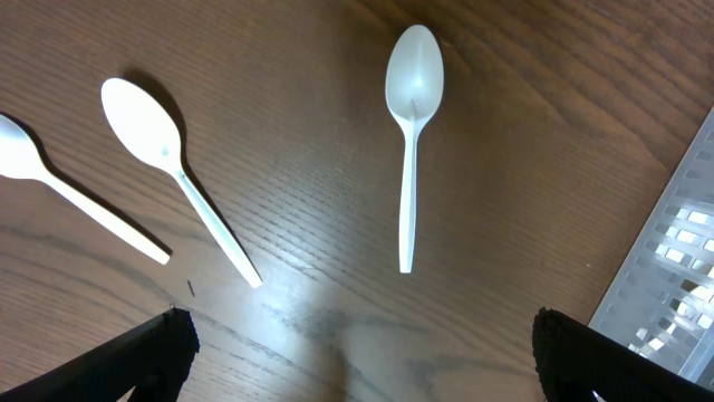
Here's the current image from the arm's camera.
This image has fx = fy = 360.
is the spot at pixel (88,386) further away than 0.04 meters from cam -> Yes.
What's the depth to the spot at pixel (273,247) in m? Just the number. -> 0.268
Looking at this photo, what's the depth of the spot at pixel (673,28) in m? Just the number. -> 0.239
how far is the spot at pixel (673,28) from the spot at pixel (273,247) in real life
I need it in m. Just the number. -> 0.311
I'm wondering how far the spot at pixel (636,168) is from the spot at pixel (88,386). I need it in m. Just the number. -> 0.320
